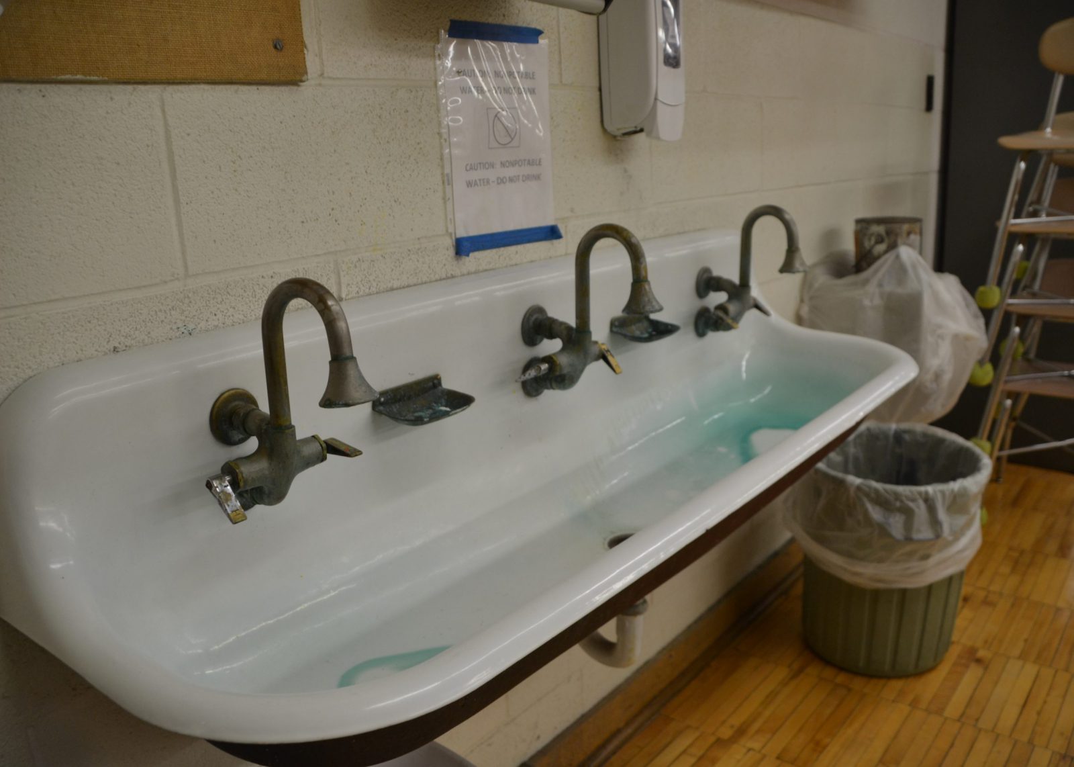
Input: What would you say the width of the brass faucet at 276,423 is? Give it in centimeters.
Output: about 14.7 cm
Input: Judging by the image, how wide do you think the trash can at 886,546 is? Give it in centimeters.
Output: about 32.8 cm
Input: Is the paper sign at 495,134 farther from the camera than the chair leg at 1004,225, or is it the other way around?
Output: the chair leg
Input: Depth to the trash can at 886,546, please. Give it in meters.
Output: about 2.070 m
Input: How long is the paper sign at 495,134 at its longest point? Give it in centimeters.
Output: about 29.7 cm
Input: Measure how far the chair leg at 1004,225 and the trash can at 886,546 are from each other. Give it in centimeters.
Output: about 90.0 cm
